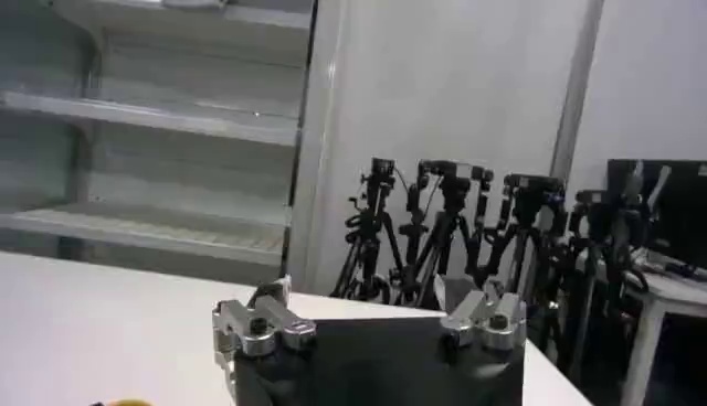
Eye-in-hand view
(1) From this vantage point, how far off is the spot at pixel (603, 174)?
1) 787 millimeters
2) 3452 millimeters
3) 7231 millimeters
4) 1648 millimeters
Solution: 4) 1648 millimeters
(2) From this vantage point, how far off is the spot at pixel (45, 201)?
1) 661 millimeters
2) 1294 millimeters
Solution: 2) 1294 millimeters
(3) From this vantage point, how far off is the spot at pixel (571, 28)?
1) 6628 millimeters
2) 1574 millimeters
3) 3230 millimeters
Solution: 2) 1574 millimeters
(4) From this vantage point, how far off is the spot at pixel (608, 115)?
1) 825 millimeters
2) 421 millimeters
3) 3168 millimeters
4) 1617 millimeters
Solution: 4) 1617 millimeters
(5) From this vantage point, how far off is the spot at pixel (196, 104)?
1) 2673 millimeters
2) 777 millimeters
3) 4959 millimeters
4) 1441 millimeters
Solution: 4) 1441 millimeters
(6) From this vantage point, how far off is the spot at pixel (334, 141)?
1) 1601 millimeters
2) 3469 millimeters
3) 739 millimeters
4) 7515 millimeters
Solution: 1) 1601 millimeters
